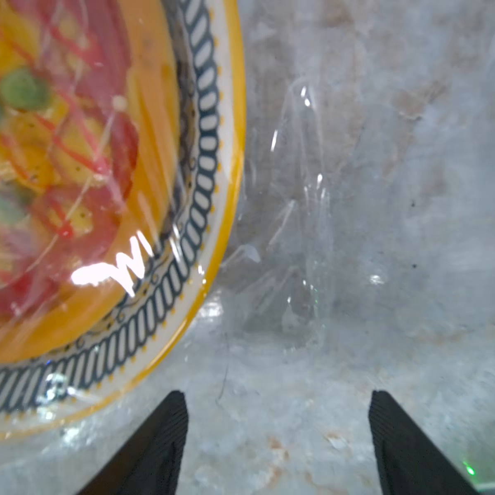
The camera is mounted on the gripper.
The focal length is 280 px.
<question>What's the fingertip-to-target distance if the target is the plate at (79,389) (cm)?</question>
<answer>approx. 8.4cm</answer>
